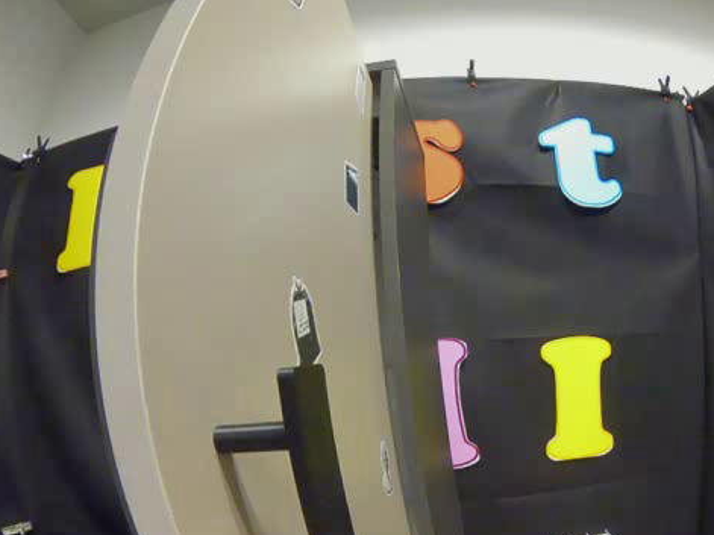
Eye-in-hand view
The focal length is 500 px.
range to the point at 426,149: 1022 mm
distant one of the point at 605,425, the point at 549,87: the point at 549,87
spatial distance the point at 549,87 to the point at 426,149: 367 mm
camera depth of the point at 646,294: 885 mm
range the point at 485,353 to the point at 646,294: 376 mm
camera-to-point at 623,385 distance: 847 mm
distance from camera to the point at 578,338: 888 mm
